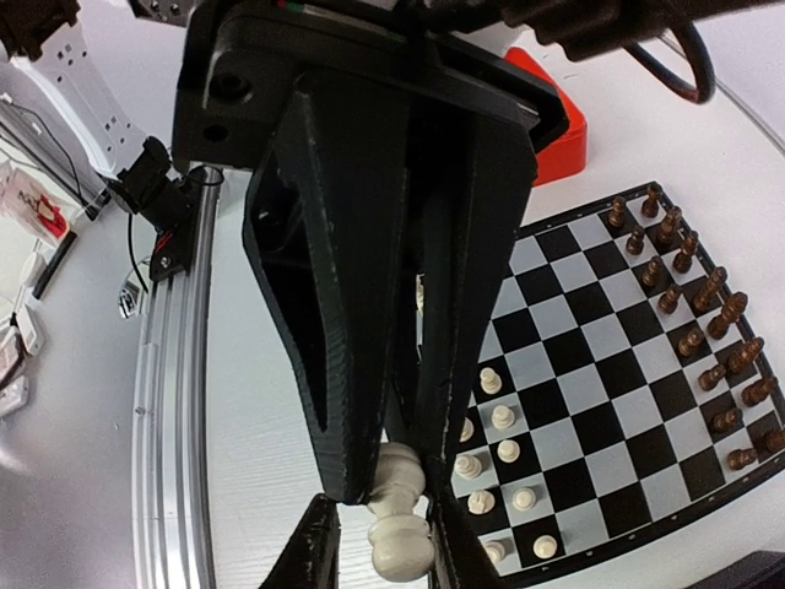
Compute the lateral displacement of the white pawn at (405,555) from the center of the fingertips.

0.4 cm to the right.

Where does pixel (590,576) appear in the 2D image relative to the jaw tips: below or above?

Below.

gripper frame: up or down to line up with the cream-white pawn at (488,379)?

Down.

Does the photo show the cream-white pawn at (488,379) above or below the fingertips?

Above.

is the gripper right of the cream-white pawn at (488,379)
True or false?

False.

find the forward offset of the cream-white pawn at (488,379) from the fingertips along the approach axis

Approximately 18.1 cm.

